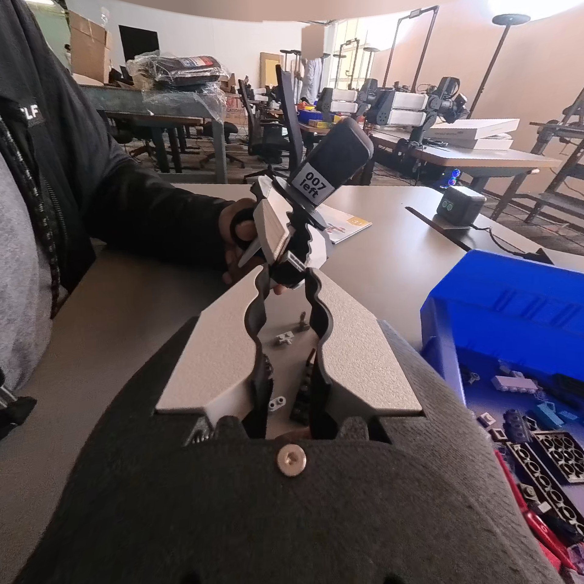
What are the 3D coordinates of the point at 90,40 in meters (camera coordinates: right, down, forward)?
(-1.430, -1.784, 1.739)

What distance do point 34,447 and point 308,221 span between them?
266 millimetres

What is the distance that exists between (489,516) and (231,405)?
0.06 meters

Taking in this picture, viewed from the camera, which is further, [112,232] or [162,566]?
[112,232]

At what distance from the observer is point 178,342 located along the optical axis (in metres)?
0.08

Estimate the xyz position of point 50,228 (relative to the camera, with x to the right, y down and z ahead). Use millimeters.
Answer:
(-225, -59, 228)

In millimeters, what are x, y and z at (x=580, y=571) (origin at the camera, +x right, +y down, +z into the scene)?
(152, 147, 129)

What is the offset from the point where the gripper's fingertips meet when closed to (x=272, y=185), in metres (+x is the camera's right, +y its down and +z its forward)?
(-0.016, -0.083, 0.074)

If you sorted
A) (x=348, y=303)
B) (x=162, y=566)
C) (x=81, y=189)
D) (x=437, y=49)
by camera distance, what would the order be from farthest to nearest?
(x=437, y=49) > (x=81, y=189) > (x=348, y=303) > (x=162, y=566)

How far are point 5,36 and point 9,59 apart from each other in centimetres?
1.5

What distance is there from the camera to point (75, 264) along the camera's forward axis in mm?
286

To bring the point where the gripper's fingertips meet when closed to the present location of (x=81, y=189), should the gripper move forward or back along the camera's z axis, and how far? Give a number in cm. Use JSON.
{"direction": "forward", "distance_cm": 13.9}

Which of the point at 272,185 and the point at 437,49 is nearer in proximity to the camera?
the point at 272,185

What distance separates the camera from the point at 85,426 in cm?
17.6

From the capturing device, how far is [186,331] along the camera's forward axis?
8.7cm

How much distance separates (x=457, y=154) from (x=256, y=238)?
4.445 ft

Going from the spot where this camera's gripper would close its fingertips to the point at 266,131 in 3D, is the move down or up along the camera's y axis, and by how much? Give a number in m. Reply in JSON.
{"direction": "up", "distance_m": 2.010}

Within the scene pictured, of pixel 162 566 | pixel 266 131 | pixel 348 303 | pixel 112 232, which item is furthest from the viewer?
pixel 266 131

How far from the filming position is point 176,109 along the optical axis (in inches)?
57.38

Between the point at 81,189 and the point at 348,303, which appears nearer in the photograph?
the point at 348,303

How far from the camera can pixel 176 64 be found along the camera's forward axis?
4.326ft

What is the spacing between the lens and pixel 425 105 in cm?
109.1

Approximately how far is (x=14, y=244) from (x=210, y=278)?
173 millimetres

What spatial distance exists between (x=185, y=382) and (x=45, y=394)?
0.687 ft

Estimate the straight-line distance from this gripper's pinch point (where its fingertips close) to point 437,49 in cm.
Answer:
546.3

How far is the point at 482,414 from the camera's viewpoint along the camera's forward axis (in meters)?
0.20

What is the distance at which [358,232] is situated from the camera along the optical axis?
456 millimetres
